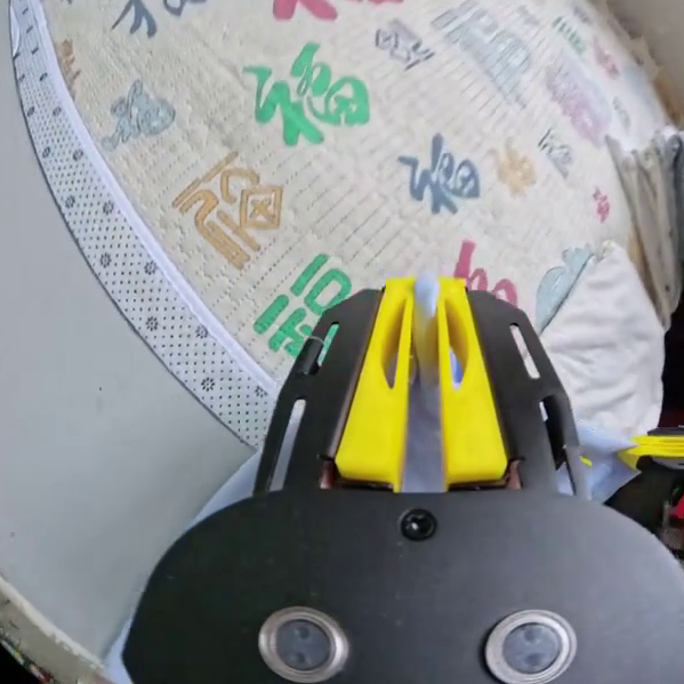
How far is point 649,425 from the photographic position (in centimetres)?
36.3

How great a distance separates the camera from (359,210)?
0.26 metres

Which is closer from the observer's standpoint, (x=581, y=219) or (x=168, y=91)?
(x=168, y=91)

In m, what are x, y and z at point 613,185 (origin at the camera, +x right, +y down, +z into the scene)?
(0.417, -0.231, 0.331)

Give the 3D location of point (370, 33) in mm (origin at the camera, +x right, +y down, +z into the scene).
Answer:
(8, -315, 232)

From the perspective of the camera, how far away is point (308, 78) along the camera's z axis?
23.0cm

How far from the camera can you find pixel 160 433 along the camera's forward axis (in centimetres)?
22.9

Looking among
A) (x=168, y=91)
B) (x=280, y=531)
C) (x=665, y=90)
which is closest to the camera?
(x=280, y=531)

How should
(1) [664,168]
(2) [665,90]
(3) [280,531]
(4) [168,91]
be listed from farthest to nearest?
(2) [665,90], (1) [664,168], (4) [168,91], (3) [280,531]

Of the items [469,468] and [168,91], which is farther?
[168,91]

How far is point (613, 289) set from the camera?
0.30m

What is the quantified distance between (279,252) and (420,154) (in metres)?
0.16

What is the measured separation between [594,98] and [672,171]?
0.622 feet

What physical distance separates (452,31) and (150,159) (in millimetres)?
367

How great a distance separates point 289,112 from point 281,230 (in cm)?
10.7

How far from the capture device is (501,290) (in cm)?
29.8

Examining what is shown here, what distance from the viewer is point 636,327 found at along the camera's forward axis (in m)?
0.32

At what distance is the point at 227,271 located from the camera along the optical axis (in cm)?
24.3

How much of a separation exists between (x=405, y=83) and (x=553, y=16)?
0.43 metres

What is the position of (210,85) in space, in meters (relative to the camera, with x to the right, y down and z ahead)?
(-0.132, -0.211, 0.215)

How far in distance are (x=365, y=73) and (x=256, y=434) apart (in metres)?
0.34

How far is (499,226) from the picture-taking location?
0.29 meters

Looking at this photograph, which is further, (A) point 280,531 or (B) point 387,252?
(B) point 387,252
